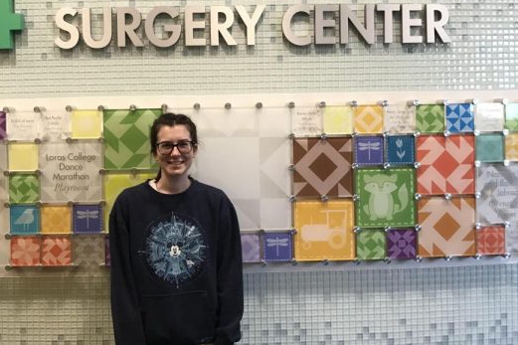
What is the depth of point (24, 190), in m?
2.252
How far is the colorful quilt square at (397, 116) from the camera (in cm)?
228.3
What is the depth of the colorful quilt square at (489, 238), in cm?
228.5
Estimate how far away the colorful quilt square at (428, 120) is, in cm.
228.1
